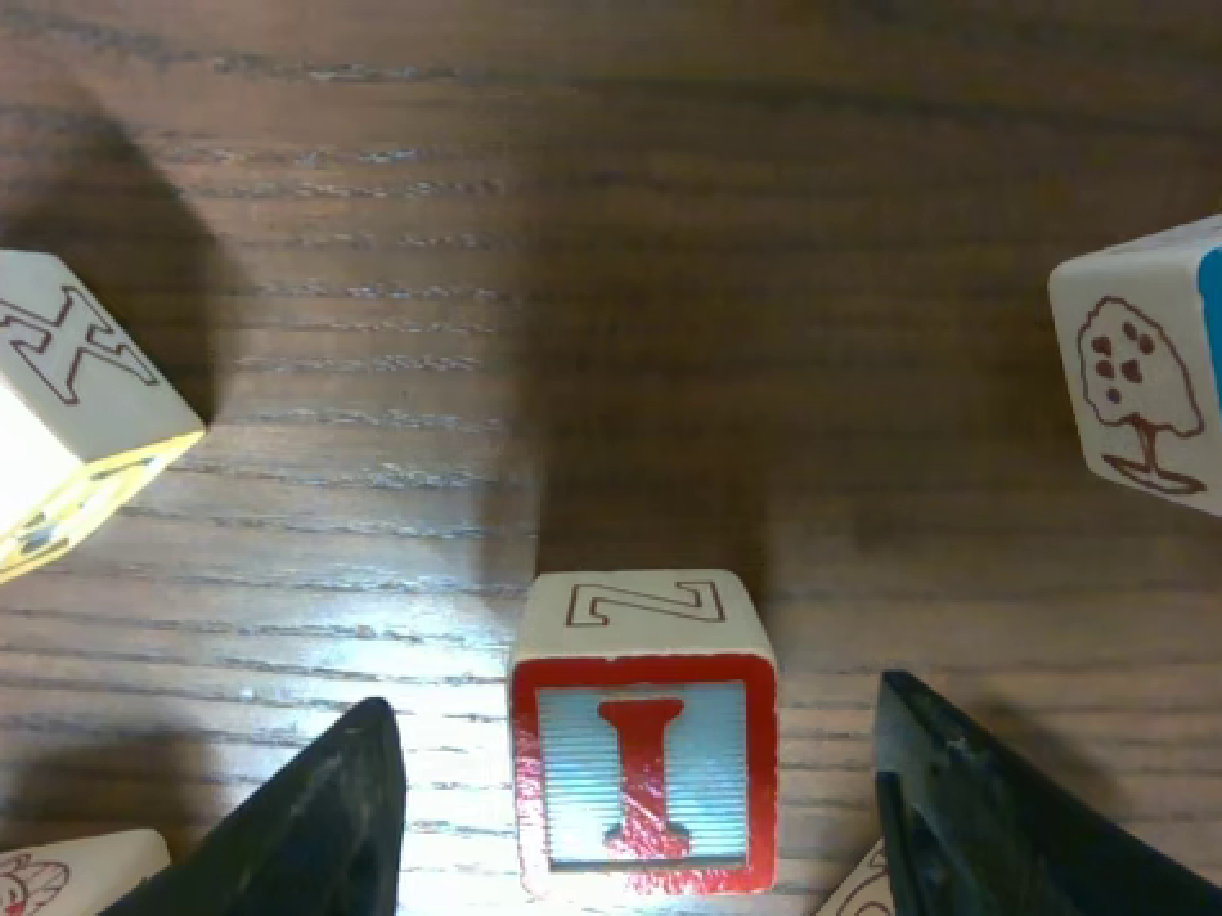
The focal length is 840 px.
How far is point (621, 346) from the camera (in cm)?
11.4
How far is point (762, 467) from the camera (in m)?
0.12
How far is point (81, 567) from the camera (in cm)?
12.0
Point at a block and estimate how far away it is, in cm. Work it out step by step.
Pixel: (641, 672)
Edges: (513, 732), (775, 732)
Size in pixels = 775 - 513 = 262 px
Real size ≈ 2.9 cm
Depth = focal length * real size / size in pixels = 840 * 2.9 / 262 = 9.3 cm
